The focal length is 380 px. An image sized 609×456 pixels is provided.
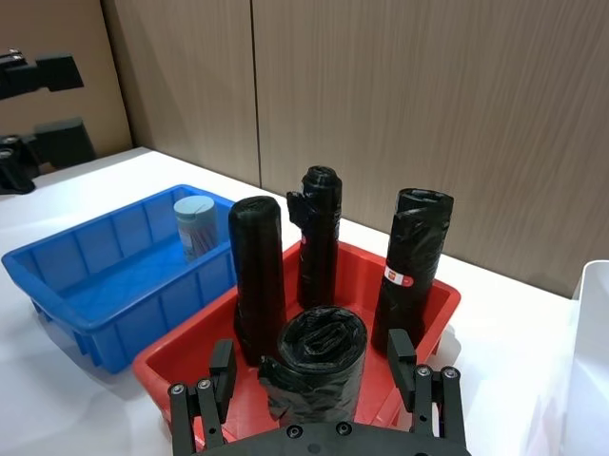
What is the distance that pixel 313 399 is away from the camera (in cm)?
17.1

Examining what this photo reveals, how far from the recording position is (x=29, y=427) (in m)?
0.305

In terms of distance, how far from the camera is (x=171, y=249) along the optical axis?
0.525 meters

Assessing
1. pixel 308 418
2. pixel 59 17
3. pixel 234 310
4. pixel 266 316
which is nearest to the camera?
pixel 308 418

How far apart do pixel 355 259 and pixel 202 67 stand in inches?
18.58

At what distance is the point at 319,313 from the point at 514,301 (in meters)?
0.354

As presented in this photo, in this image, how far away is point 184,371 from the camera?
1.030 ft

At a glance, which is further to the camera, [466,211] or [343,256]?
[466,211]

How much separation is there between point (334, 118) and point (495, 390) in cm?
39.5

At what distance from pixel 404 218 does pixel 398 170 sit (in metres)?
0.234

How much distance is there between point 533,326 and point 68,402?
47.1 cm

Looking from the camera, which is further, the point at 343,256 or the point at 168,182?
the point at 168,182

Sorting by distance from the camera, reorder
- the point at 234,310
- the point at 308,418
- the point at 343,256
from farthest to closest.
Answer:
the point at 343,256, the point at 234,310, the point at 308,418

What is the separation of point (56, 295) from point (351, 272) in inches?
11.36

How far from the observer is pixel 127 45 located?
0.751m

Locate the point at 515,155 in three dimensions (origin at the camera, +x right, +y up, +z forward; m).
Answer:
(0.242, 0.083, 0.423)

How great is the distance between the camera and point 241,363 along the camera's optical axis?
0.357 m

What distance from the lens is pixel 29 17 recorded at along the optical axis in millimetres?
652

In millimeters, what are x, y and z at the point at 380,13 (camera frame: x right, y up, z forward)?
(93, 260, 448)

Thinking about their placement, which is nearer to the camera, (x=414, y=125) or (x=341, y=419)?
(x=341, y=419)

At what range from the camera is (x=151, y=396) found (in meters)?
0.259

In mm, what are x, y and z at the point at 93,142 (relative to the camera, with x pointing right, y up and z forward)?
(-455, 187, 809)

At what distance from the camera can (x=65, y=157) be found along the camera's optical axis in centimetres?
16.2
